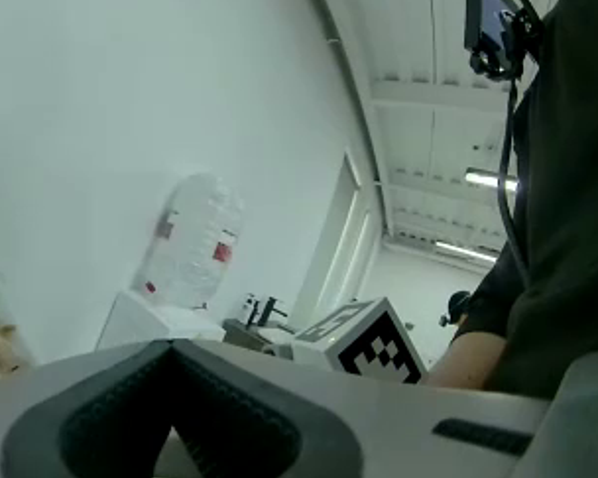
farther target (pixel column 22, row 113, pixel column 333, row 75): pixel column 333, row 75
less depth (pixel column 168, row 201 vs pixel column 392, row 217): pixel column 168, row 201
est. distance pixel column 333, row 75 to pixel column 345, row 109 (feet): 1.4
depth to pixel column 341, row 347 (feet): 0.6
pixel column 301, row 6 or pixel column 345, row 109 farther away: pixel column 345, row 109
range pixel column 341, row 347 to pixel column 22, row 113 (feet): 2.5
